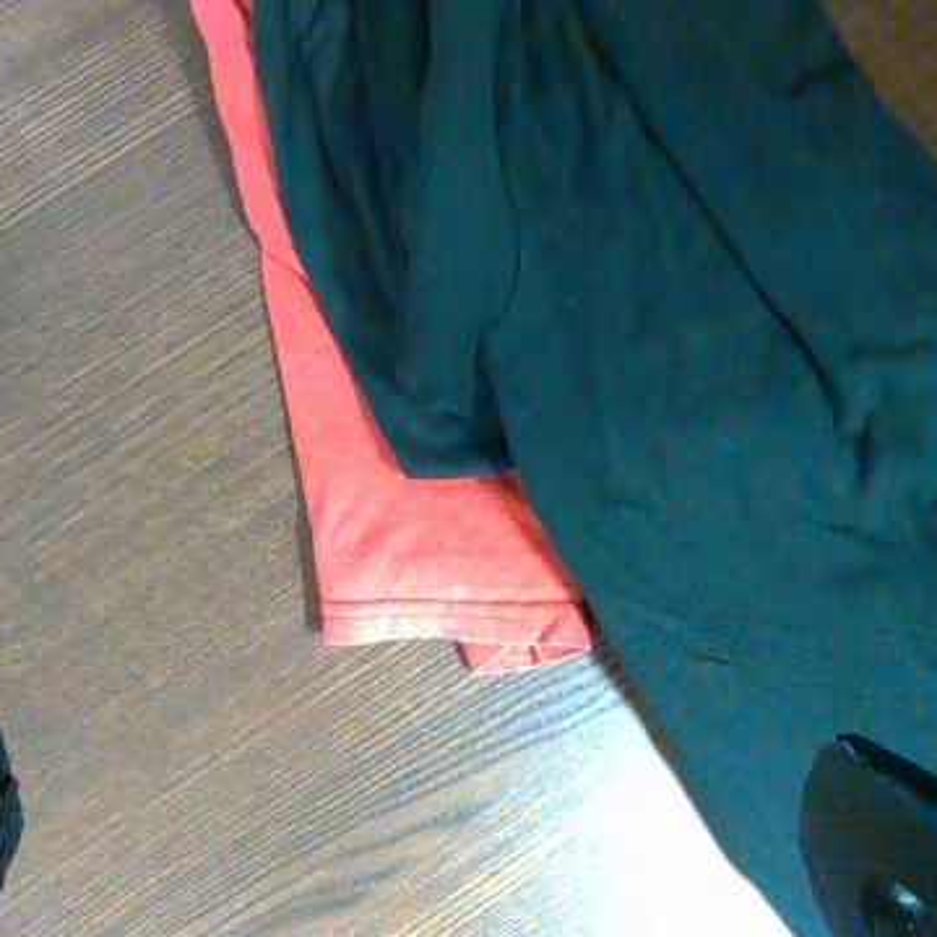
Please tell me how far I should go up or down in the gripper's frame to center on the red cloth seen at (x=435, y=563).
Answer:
down: 8.5 cm
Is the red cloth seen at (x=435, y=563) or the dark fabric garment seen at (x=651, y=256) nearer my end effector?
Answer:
the red cloth
